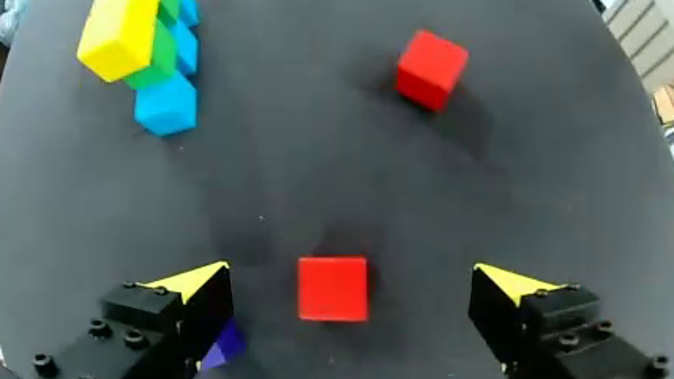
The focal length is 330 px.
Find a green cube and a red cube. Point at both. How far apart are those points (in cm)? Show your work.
Green cube: at (161, 68), depth: about 17.0 cm
Red cube: at (431, 65), depth: about 17.2 cm
Gap in the image plane: about 15.5 cm
Depth gap = 17.2 - 17.0 = 0.2 cm
Total distance = sqrt(gap in the image plane^2 + depth gap^2) = sqrt(15.5^2 + 0.2^2) = 15.5 cm
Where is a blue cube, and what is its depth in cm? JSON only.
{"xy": [164, 105], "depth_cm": 18.0}
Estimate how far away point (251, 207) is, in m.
0.19
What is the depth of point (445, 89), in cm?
16.8
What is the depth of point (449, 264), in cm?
16.8
